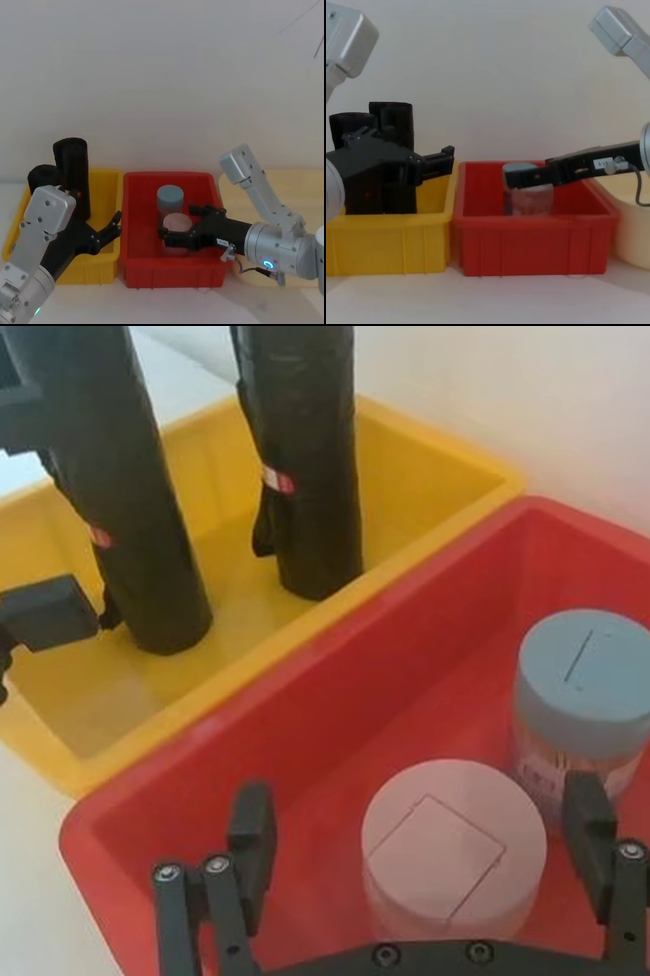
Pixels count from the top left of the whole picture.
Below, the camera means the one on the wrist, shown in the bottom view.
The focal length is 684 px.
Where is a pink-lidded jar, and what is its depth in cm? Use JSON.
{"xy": [451, 843], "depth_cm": 17.6}
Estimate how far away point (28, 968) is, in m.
0.24
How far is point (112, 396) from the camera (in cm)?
23.6
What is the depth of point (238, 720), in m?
0.23
